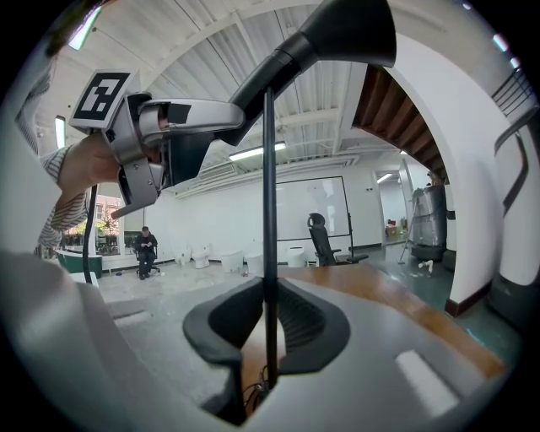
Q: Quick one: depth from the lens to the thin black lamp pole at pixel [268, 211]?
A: 10.3cm
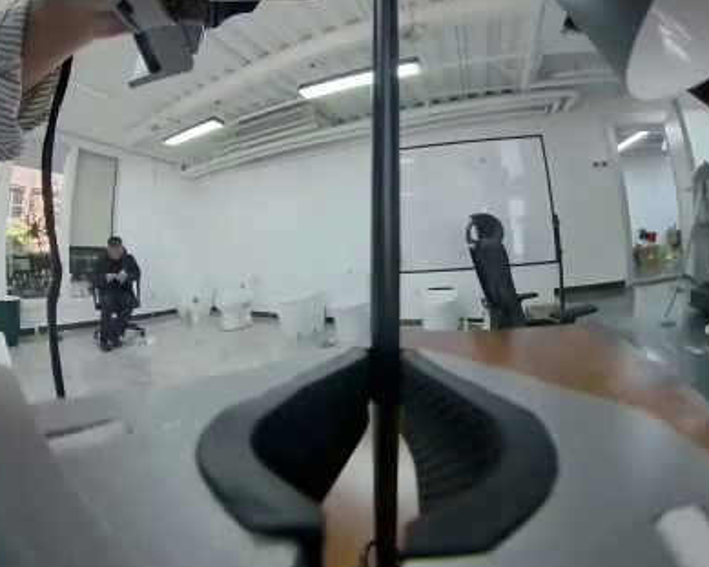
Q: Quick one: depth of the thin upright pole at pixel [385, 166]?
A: 9.6cm
